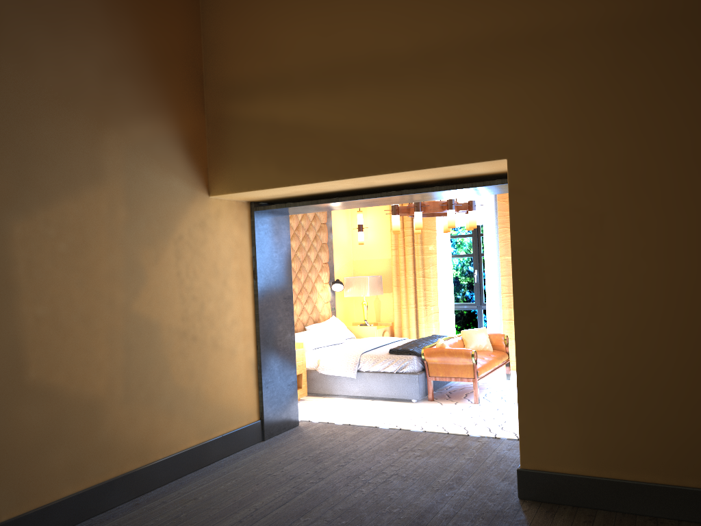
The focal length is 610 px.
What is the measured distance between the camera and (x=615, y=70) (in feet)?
11.8

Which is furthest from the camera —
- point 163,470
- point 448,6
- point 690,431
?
point 163,470

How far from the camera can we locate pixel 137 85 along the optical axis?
14.6 ft

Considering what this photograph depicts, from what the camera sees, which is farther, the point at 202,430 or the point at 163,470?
the point at 202,430

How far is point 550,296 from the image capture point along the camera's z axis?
3.82 metres

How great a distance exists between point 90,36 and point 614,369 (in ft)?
13.1

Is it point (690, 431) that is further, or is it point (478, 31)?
point (478, 31)

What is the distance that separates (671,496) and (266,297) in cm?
358

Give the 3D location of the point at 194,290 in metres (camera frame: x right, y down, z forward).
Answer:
(-1.26, 0.11, 4.88)

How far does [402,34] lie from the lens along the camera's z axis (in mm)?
4230

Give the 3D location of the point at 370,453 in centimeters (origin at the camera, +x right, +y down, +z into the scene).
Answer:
(16, 148, 507)

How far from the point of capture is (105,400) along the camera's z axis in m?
4.08

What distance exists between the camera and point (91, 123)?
4068 millimetres

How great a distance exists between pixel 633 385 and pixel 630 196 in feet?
3.68

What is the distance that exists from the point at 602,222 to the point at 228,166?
290 centimetres

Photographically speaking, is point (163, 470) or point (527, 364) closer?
point (527, 364)

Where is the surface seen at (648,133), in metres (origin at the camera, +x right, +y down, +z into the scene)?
(1.73, -0.83, 3.53)

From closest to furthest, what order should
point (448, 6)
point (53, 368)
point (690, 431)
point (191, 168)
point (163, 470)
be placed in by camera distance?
point (690, 431), point (53, 368), point (448, 6), point (163, 470), point (191, 168)

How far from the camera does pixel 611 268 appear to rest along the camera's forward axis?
3646 millimetres

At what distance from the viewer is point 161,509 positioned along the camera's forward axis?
13.3ft

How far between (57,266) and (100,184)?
0.66 meters

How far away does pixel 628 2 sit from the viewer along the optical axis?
3.56 m

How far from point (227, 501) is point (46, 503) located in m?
1.11
